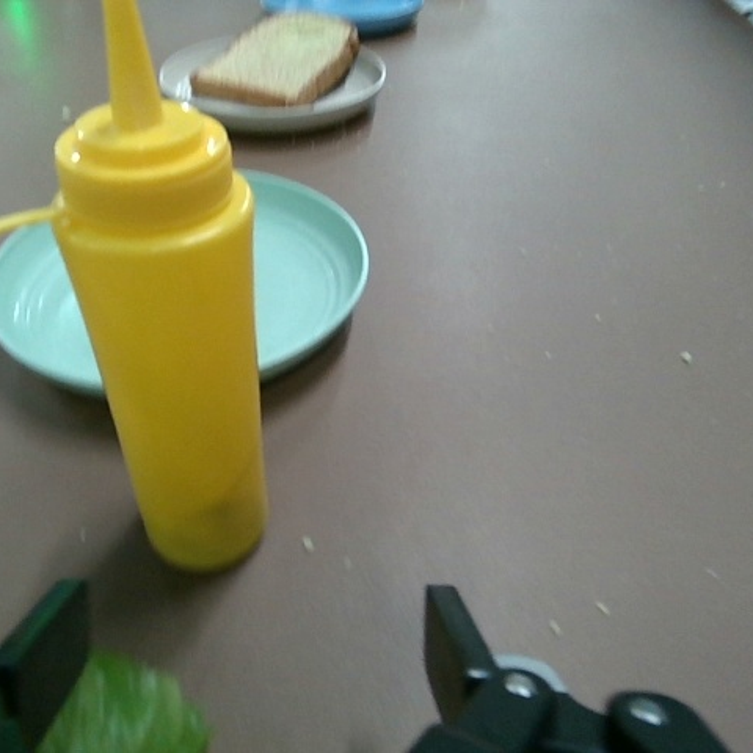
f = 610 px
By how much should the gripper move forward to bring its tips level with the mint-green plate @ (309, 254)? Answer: about 20.2cm
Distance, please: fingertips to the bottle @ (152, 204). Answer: about 10.5cm
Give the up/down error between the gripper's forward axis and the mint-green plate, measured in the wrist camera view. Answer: up by 10.9cm
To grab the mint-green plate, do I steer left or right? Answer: right
